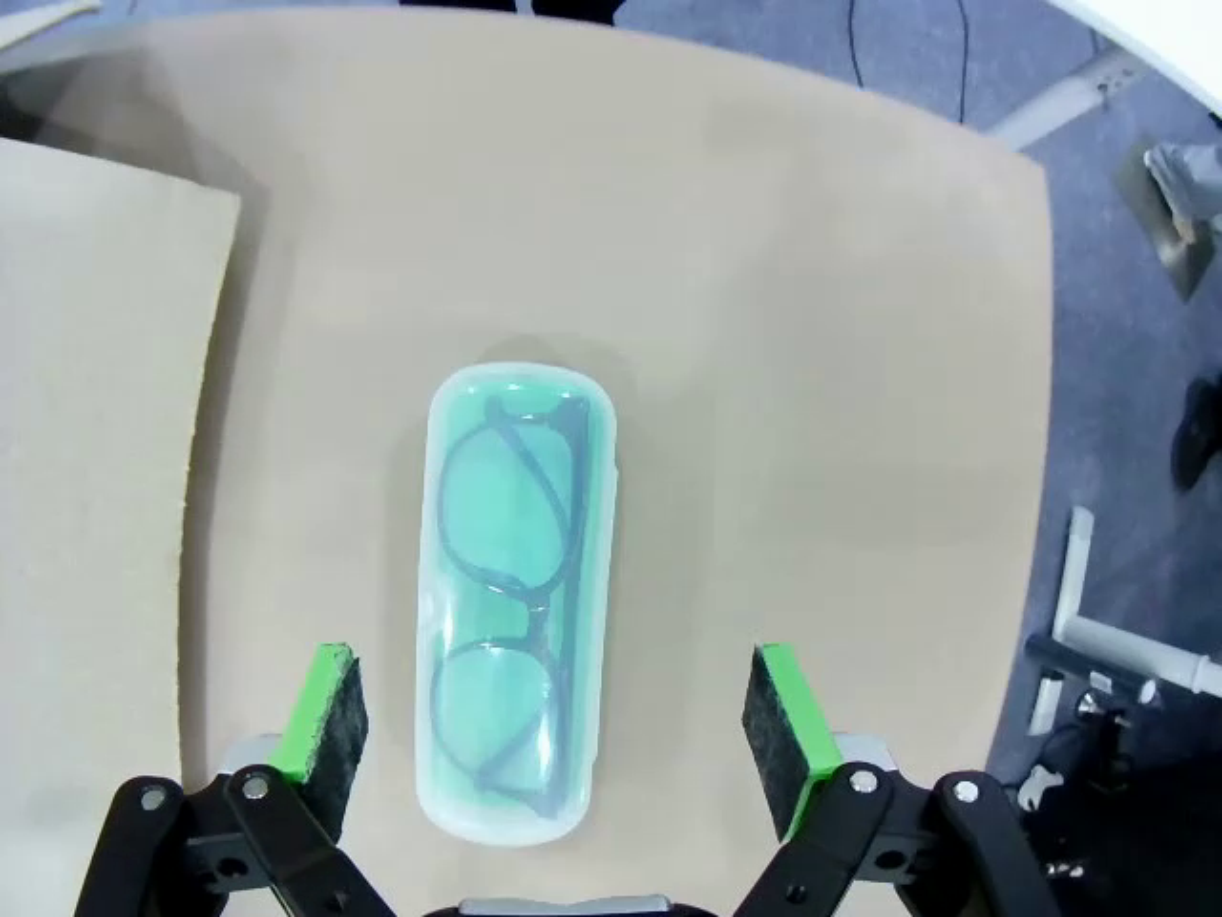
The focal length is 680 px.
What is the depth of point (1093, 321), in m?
1.13
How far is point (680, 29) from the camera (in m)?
1.00
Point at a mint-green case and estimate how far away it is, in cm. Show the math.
Position in the image: (518, 595)
Opposite edges: (416, 598), (606, 611)
Size in the image = √((606 - 416)² + (611 - 598)²) = 190 px
Actual size ≈ 6.5 cm
Distance = focal length × actual size / size in the image = 680 × 6.5 / 190 = 23.3 cm
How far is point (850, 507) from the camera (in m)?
0.25
